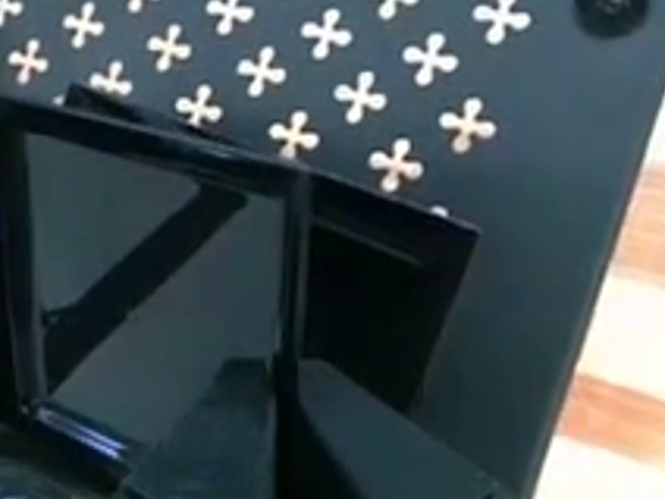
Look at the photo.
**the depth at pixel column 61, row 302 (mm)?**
It's roughly 126 mm from the lens.

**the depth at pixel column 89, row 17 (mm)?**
It's roughly 161 mm from the lens.

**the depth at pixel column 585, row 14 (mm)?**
It's roughly 143 mm from the lens.

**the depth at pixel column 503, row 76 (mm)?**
It's roughly 145 mm from the lens.

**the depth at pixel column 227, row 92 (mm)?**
It's roughly 155 mm from the lens.

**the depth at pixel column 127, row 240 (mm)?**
It's roughly 119 mm from the lens.

